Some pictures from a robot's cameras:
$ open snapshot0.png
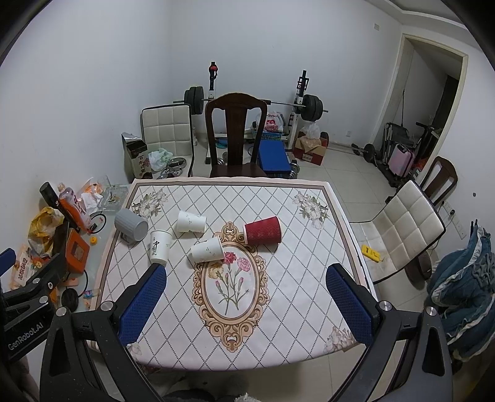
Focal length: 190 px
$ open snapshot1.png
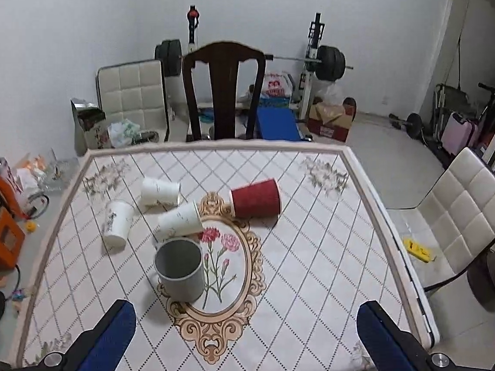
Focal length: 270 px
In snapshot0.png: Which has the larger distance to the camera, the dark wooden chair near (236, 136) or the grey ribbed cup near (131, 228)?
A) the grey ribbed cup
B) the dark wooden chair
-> B
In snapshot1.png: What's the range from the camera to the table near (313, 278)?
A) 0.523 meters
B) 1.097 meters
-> A
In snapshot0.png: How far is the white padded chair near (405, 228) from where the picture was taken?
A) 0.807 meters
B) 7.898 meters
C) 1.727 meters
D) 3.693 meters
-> A
